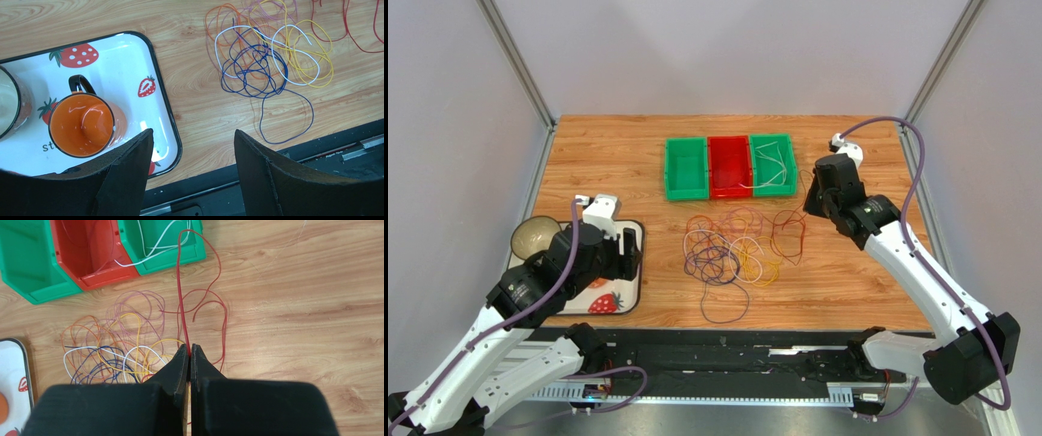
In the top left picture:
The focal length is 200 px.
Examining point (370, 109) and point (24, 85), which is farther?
point (370, 109)

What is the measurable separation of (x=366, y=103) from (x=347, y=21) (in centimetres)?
18.4

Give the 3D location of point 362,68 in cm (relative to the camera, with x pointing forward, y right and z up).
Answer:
(42.0, 36.6, 9.0)

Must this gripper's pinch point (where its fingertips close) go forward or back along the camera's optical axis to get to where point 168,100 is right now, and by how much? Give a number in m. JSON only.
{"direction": "forward", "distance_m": 0.204}

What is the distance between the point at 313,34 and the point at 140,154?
0.46 metres

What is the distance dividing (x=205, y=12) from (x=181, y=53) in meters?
0.10

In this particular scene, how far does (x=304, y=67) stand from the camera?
1.327 feet

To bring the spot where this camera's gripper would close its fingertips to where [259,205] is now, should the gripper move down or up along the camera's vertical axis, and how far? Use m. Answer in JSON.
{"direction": "down", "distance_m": 0.026}

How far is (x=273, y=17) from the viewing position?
1.327 ft

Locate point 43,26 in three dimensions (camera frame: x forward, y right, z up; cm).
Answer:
(35.2, -27.6, 15.3)

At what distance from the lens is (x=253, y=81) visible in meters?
0.39

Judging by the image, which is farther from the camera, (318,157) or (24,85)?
(318,157)

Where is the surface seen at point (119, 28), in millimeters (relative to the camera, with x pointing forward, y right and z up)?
(367, -142, 153)

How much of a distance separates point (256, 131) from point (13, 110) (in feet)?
1.42

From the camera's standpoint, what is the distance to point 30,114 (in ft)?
1.02

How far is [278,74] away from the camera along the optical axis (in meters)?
0.40

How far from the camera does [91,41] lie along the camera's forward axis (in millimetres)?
344

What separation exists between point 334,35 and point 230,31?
0.23 metres

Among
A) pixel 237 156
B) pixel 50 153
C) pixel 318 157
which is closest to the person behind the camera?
pixel 237 156

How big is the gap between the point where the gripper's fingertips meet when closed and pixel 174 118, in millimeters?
205

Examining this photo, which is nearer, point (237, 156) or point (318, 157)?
point (237, 156)

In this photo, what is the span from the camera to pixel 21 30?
0.35 m

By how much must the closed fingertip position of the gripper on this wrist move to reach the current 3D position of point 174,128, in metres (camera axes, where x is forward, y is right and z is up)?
(0.202, -0.035, -0.015)

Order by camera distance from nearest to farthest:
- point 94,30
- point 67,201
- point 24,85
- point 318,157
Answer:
point 67,201
point 24,85
point 94,30
point 318,157

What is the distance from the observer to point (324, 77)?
0.41m

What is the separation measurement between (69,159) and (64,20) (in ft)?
0.84

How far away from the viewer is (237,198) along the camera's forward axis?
14.52 inches
